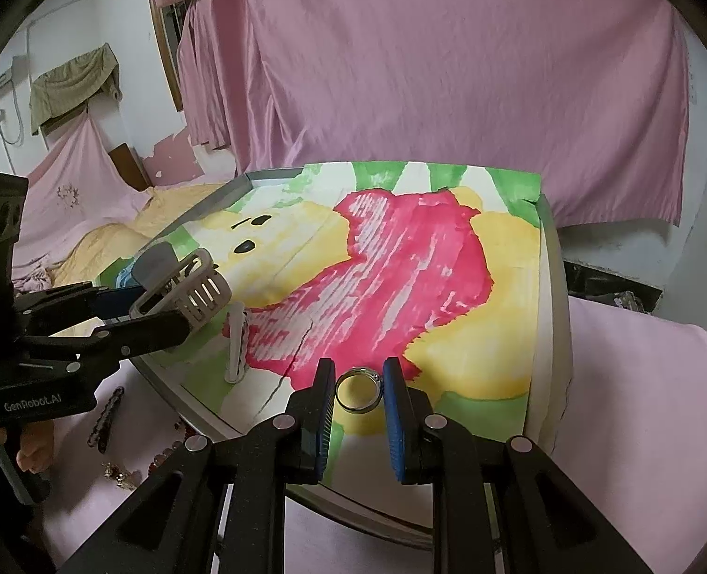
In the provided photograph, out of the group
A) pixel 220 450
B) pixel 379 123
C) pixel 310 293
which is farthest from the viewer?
pixel 379 123

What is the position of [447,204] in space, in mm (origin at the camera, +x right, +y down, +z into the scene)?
(78, -69, 224)

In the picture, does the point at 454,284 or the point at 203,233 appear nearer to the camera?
the point at 454,284

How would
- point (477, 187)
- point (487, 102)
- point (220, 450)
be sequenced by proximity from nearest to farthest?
point (220, 450) < point (477, 187) < point (487, 102)

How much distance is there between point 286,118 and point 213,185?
2.927ft

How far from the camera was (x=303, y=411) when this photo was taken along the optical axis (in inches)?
3.31

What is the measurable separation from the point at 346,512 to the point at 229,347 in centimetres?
12.5

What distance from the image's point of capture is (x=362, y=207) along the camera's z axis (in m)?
0.256

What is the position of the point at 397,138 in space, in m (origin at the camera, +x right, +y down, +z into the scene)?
(0.129, -0.441, 0.766)

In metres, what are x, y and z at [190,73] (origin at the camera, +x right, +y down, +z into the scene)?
(-0.853, -1.127, 1.004)

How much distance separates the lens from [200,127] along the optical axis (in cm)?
122.0

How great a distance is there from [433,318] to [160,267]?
0.167 meters

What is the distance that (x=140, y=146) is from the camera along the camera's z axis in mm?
1646

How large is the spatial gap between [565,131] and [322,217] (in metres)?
0.769

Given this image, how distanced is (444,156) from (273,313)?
30.38 inches

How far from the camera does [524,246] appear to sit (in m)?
0.179

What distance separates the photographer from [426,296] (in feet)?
0.575

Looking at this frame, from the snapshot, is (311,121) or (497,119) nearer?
(497,119)

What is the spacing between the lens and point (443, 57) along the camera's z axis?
1.869ft

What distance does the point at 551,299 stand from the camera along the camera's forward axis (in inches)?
5.04

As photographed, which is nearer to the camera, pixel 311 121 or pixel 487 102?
pixel 487 102

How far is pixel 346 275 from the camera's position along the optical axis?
0.203 metres

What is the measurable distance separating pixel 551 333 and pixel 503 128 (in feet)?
2.524
